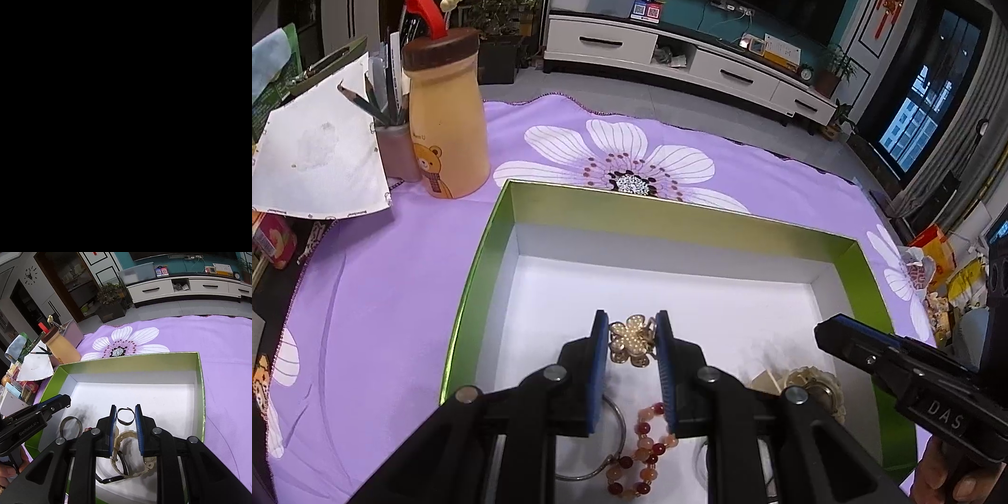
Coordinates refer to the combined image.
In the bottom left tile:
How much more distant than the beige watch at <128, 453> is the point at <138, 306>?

Roughly 1.38 m farther from the camera.

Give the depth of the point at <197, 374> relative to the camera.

Around 0.13 m.

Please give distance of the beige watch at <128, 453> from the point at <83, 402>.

Around 0.15 m.

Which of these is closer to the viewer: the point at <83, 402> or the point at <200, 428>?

Closer: the point at <200, 428>

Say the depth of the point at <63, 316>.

2.23 m, roughly.

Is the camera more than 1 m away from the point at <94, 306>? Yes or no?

yes

